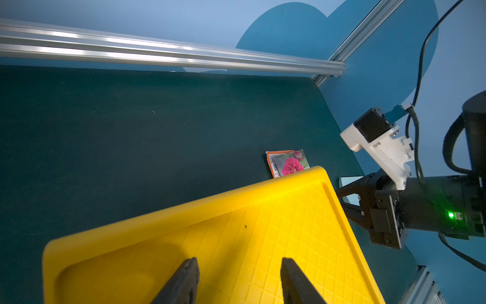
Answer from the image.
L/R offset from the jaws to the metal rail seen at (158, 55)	left: 161 millimetres
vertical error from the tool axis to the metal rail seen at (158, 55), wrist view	up: 108 millimetres
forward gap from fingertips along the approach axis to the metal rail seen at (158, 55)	322 millimetres
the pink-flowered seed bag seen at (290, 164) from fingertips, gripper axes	right: 130 millimetres, down: 122 millimetres and forward: 323 millimetres
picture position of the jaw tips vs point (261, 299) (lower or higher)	higher
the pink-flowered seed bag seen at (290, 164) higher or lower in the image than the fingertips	higher
